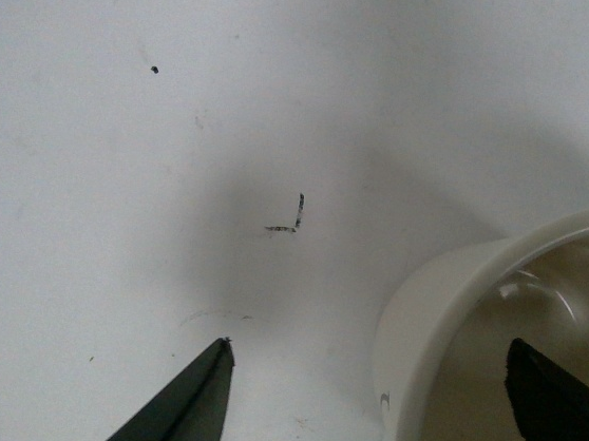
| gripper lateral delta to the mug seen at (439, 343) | right 1.5cm |
